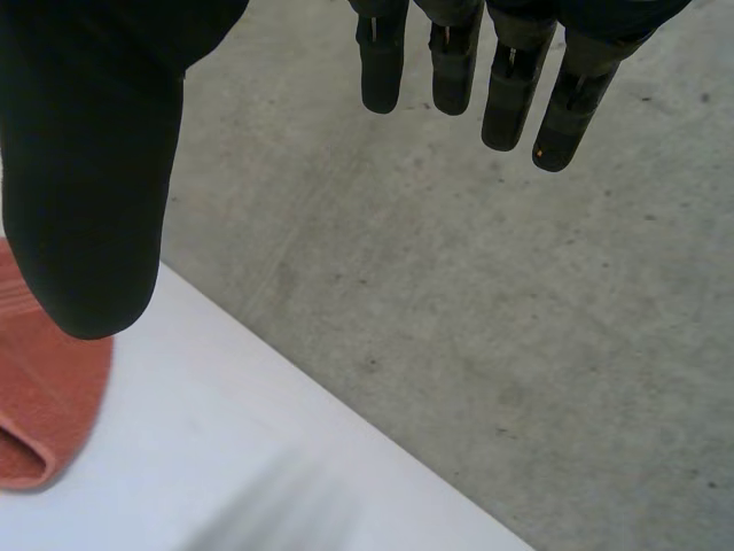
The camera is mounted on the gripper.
Checking: how far is point (648, 238) from my camera right now?
A: 557 millimetres B: 1208 millimetres C: 379 millimetres D: 820 millimetres
A: 557 millimetres
How far back from the lens is point (710, 406)?
A: 177 millimetres B: 310 millimetres C: 545 millimetres
C: 545 millimetres
Would you say point (468, 246) is behind point (147, 369), depth-wise, from the camera's view?
A: No B: Yes
B: Yes
